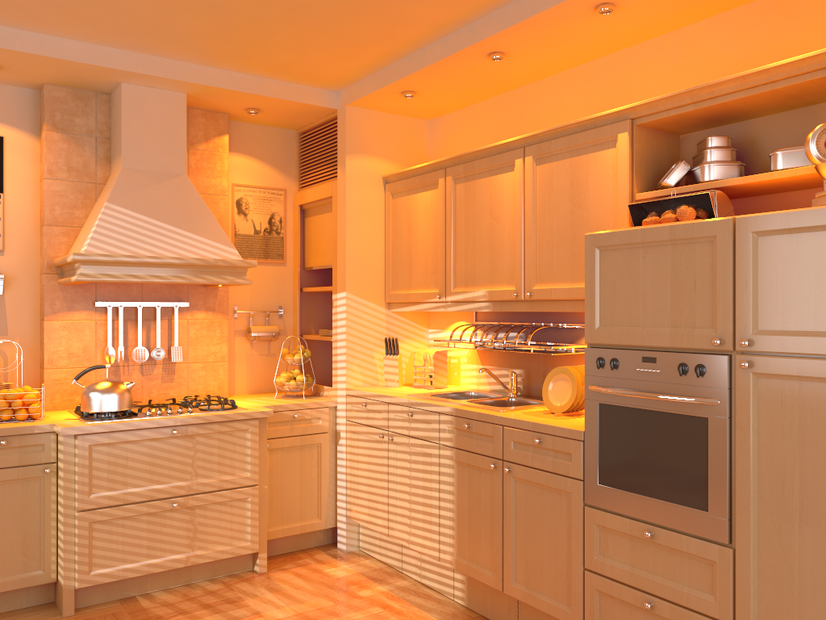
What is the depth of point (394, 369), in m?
4.190
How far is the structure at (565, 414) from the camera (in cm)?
312.9
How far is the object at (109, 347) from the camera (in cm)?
389.0
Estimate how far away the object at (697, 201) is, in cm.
260.2
